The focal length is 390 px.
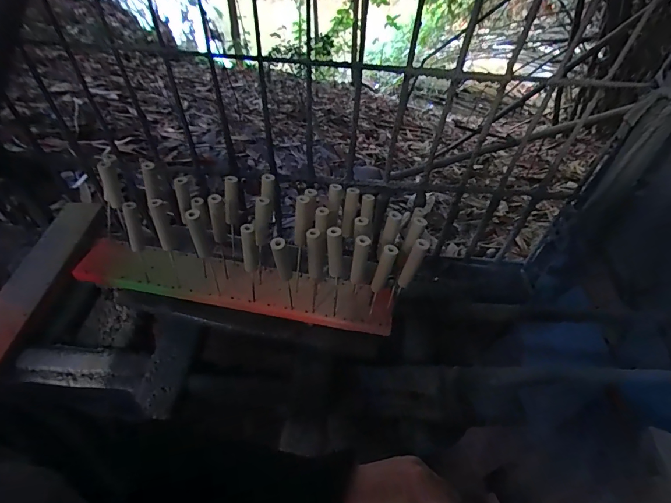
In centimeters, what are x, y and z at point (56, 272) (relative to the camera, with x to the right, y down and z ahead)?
(-58.3, 4.3, 82.1)

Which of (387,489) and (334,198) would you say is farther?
(334,198)

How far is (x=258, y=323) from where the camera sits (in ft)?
2.15

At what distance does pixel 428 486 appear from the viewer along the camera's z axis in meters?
0.34

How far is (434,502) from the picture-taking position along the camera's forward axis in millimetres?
336

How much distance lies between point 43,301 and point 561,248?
1.30 meters

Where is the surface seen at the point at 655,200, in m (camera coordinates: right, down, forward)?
(0.747, -0.119, 0.918)

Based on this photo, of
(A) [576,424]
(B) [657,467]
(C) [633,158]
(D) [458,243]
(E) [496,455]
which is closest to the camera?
(B) [657,467]

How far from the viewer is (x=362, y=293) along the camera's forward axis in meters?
0.69

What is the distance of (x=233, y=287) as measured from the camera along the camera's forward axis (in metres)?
0.69

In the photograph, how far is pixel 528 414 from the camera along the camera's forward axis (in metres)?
1.16

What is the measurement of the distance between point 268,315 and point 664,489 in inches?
24.22

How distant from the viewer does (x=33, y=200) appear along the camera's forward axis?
1667mm

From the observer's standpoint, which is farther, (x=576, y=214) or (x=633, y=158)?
(x=576, y=214)

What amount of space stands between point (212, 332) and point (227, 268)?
0.411 feet

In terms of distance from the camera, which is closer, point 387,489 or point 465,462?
point 387,489

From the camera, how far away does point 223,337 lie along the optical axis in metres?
0.65

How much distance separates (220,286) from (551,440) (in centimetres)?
104.4

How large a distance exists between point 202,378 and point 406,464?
1.365 feet

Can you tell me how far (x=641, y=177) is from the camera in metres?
0.93

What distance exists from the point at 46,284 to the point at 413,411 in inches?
30.06

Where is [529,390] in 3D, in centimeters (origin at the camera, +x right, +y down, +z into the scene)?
(57.0, 41.0, 115.7)

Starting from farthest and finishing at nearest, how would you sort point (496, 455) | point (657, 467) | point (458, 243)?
point (458, 243) > point (496, 455) > point (657, 467)
